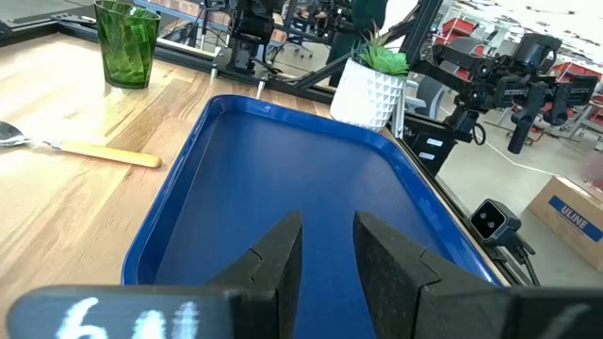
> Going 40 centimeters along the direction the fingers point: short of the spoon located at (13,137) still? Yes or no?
no
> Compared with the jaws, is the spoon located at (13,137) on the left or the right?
left
